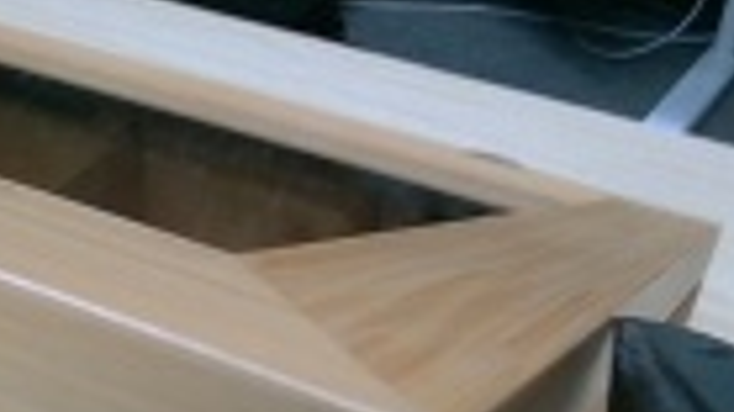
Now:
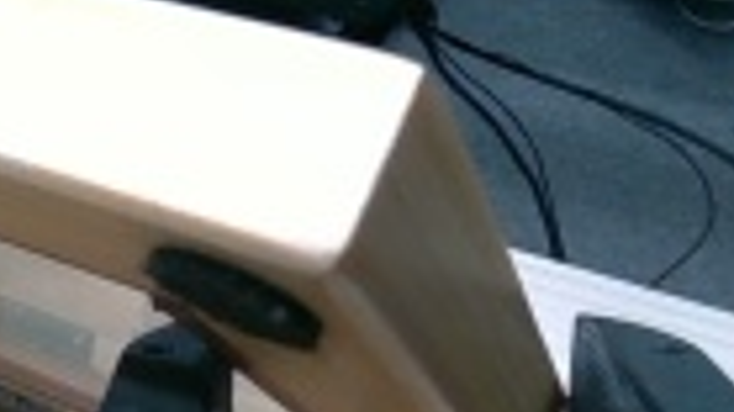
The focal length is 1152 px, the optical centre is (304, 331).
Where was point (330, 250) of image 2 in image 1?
moved
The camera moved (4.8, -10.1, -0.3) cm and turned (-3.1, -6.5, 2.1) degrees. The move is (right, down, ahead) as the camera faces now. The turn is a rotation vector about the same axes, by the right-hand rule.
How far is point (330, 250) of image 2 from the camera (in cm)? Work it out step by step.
Same point in image 1: it moved, so can't triangulate
Depth ≈ 6.5 cm
